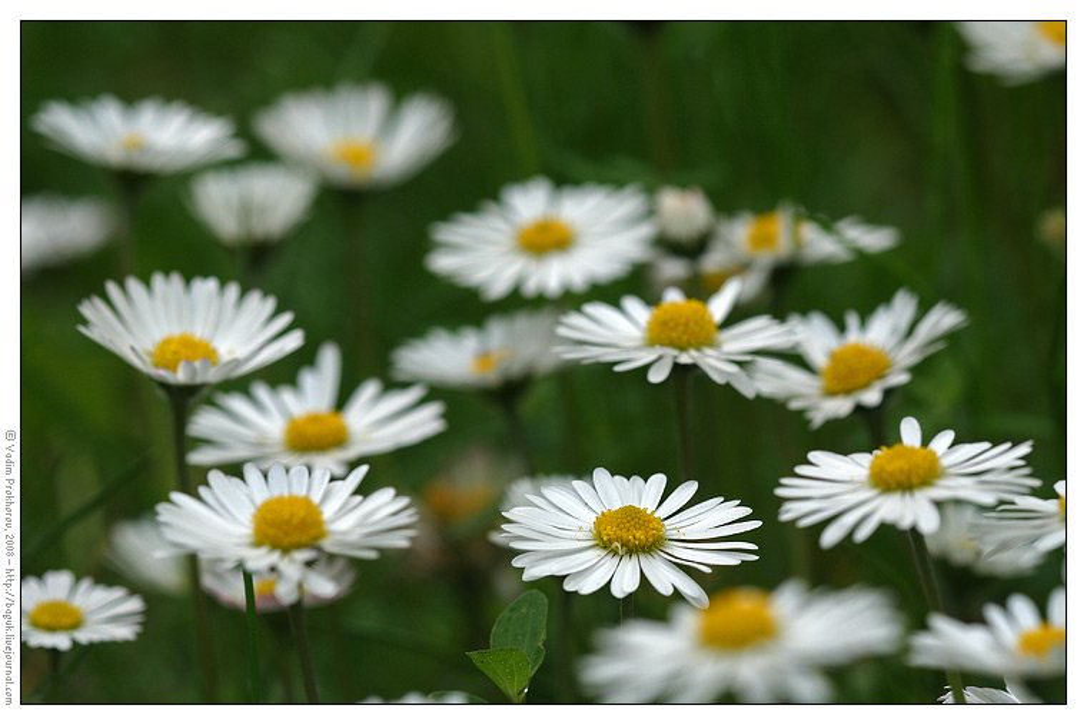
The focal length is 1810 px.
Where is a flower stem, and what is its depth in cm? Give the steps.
Position in the image: (303, 649)
Opposite edges: (299, 592), (313, 704)
Size in the image = √((313 − 299)² + (704 − 592)²) = 113 px
Real size ≈ 1.0 cm
Depth = focal length × real size / size in the image = 1810 × 1.0 / 113 = 16.0 cm
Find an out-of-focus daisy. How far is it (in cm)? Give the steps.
Position in the image: (744, 645)
Opposite edges: (581, 674), (898, 622)
Size in the image = √((898 − 581)² + (674 − 622)²) = 321 px
Real size ≈ 2.8 cm
Depth = focal length × real size / size in the image = 1810 × 2.8 / 321 = 15.8 cm
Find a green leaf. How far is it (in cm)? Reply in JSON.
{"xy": [524, 627], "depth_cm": 16.8}
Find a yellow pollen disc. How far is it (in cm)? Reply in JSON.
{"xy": [904, 468], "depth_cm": 16.3}
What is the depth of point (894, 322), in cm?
19.8
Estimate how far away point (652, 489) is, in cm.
16.8
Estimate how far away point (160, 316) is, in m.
0.194
